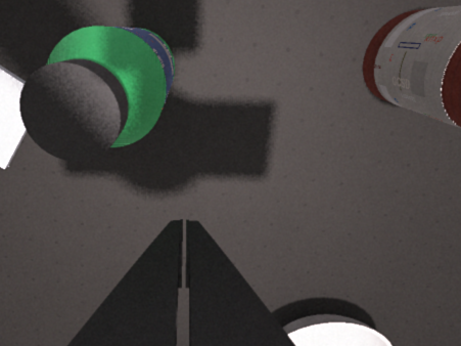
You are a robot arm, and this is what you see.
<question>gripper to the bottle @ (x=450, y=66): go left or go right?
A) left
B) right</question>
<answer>B</answer>
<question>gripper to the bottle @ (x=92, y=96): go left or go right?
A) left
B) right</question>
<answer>A</answer>
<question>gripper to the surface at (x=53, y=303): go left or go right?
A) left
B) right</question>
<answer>A</answer>
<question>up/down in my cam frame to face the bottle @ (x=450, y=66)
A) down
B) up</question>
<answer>B</answer>
